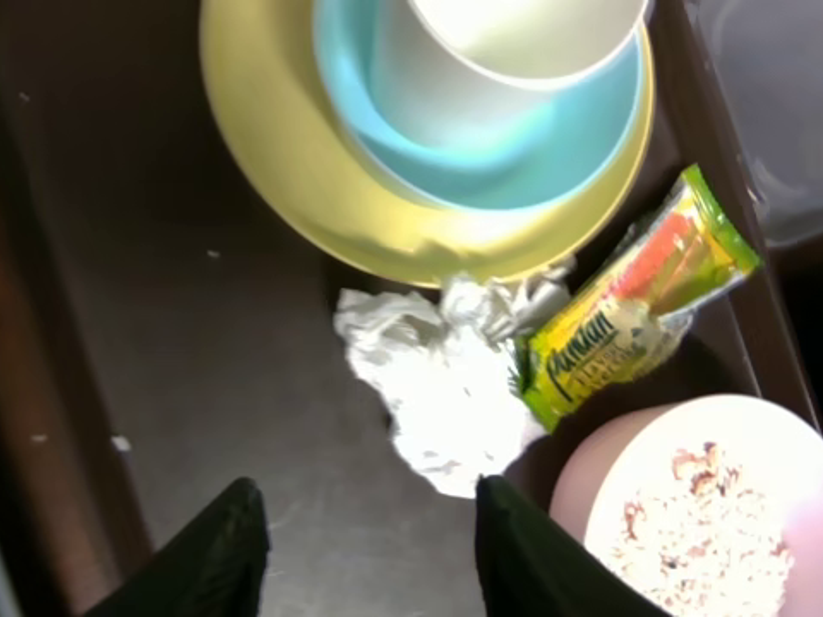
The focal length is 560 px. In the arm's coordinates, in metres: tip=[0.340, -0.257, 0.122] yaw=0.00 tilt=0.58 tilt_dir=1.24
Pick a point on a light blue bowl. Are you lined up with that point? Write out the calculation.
Light blue bowl: at (523, 173)
Spot straight below the gripper: (292, 424)
Gap right in the image ≈ 0.078 m
Gap up in the image ≈ 0.093 m
Image right, in the arm's axes = (cos(yaw), sin(yaw)) = (cos(0.00), sin(0.00)) = (1.000, 0.000)
Image up, in the arm's axes = (-sin(yaw), cos(yaw)) = (0.000, 1.000)
Move = gap right × image right + gap up × image up = 0.078 × (1.000, 0.000) + 0.093 × (0.000, 1.000) = (0.078, 0.093) m
Target = tip + move = (0.340, -0.257) + (0.078, 0.093) = (0.418, -0.164) m
Distance to move = √(0.078² + 0.093²) = 0.121 m
Lined up (within 0.02 m)? 0.121 ≥ 0.02, so no
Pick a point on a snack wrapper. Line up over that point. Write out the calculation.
Snack wrapper: at (616, 333)
Spot straight below the gripper: (292, 424)
Gap right in the image ≈ 0.136 m
Gap up in the image ≈ 0.038 m
Image right, in the arm's axes = (cos(yaw), sin(yaw)) = (cos(0.00), sin(0.00)) = (1.000, 0.000)
Image up, in the arm's axes = (-sin(yaw), cos(yaw)) = (0.000, 1.000)
Move = gap right × image right + gap up × image up = 0.136 × (1.000, 0.000) + 0.038 × (0.000, 1.000) = (0.136, 0.038) m
Target = tip + move = (0.340, -0.257) + (0.136, 0.038) = (0.476, -0.219) m
Distance to move = √(0.136² + 0.038²) = 0.141 m
Already lined up (within 0.02 m)? 0.141 ≥ 0.02, so no
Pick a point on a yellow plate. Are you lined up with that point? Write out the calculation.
Yellow plate: at (405, 240)
Spot straight below the gripper: (292, 424)
Gap right in the image ≈ 0.043 m
Gap up in the image ≈ 0.073 m
Image right, in the arm's axes = (cos(yaw), sin(yaw)) = (cos(0.00), sin(0.00)) = (1.000, 0.000)
Image up, in the arm's axes = (-sin(yaw), cos(yaw)) = (0.000, 1.000)
Move = gap right × image right + gap up × image up = 0.043 × (1.000, 0.000) + 0.073 × (0.000, 1.000) = (0.043, 0.073) m
Target = tip + move = (0.340, -0.257) + (0.043, 0.073) = (0.383, -0.184) m
Distance to move = √(0.043² + 0.073²) = 0.085 m
Lined up (within 0.02 m)? 0.085 ≥ 0.02, so no
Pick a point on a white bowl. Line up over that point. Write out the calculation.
White bowl: at (767, 439)
Spot straight below the gripper: (292, 424)
Gap right in the image ≈ 0.187 m
Gap up in the image ≈ -0.005 m
Image right, in the arm's axes = (cos(yaw), sin(yaw)) = (cos(0.00), sin(0.00)) = (1.000, 0.000)
Image up, in the arm's axes = (-sin(yaw), cos(yaw)) = (0.000, 1.000)
Move = gap right × image right + gap up × image up = 0.187 × (1.000, 0.000) + (-0.005) × (0.000, 1.000) = (0.187, -0.005) m
Target = tip + move = (0.340, -0.257) + (0.187, -0.005) = (0.527, -0.262) m
Distance to move = √(0.187² + (-0.005)²) = 0.187 m
Already lined up (within 0.02 m)? 0.187 ≥ 0.02, so no
